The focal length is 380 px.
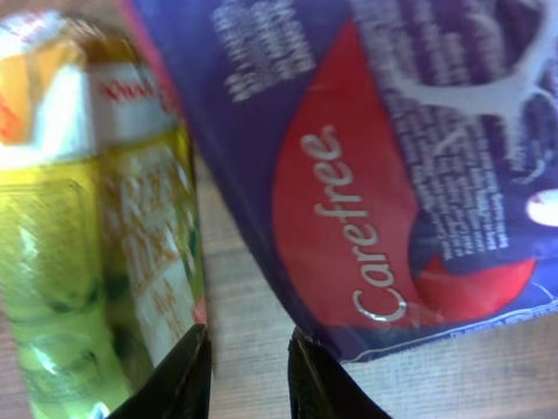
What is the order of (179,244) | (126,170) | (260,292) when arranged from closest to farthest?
1. (126,170)
2. (179,244)
3. (260,292)

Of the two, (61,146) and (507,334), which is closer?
(61,146)

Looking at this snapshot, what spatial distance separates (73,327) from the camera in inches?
3.42

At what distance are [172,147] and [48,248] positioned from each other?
0.05 meters

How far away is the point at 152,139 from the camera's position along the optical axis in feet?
0.34

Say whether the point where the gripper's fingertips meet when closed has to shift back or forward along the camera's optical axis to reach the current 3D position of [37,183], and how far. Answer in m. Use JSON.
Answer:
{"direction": "back", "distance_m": 0.019}

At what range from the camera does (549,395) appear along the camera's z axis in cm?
15.0

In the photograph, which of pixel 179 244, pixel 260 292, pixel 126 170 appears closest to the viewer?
pixel 126 170

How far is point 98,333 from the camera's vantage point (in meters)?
0.09

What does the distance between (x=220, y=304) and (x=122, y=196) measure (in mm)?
70

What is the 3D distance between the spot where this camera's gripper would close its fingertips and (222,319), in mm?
58

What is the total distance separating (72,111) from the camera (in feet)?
0.24

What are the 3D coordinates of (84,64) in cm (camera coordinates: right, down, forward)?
(-4.0, -3.0, 7.3)

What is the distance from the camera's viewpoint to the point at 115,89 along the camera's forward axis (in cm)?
8.5

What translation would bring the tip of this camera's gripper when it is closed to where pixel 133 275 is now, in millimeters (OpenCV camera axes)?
(-32, -16, 6)

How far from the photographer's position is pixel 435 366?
5.88 inches

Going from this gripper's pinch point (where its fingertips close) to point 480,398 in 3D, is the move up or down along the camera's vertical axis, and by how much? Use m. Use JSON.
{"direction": "down", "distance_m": 0.039}

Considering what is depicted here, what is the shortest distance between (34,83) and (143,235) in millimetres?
47

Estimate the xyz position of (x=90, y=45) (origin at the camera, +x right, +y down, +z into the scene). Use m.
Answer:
(-0.040, -0.034, 0.075)

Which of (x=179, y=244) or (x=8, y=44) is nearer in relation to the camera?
(x=8, y=44)

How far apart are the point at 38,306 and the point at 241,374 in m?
0.10

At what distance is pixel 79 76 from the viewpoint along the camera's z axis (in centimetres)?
7.3

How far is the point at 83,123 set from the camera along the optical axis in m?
0.08

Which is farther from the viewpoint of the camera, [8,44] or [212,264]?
[212,264]

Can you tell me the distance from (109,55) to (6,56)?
2.0 cm

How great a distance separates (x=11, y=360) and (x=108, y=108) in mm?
153

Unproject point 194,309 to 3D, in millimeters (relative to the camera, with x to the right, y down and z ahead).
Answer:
(-30, 35, 132)
